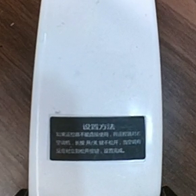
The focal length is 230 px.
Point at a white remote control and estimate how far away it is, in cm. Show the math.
Pixel: (97, 93)
Opposite edges: (30, 109), (162, 109)
Apparent size = 162 - 30 = 132 px
Actual size ≈ 5.2 cm
Depth = focal length · actual size / apparent size = 230 · 5.2 / 132 = 9.1 cm
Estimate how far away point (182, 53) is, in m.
0.115
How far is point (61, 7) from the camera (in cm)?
9.7
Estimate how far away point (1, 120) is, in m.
0.101
